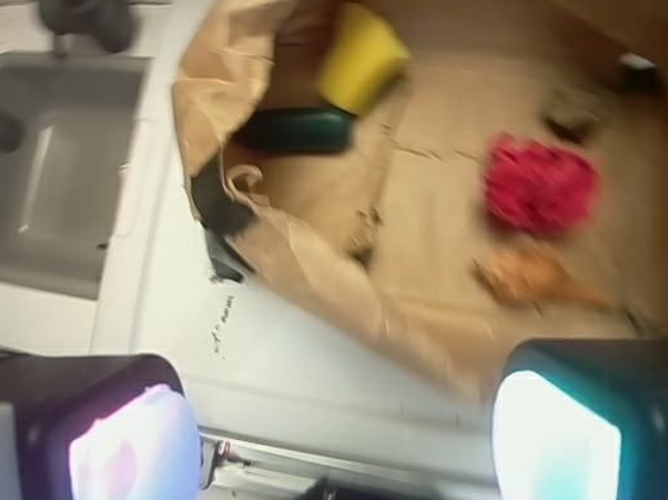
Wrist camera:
**Moving the yellow sponge horizontally to reach the dark curved faucet: right or left?**
left

**Is the width of the yellow sponge over 2 cm?**
yes

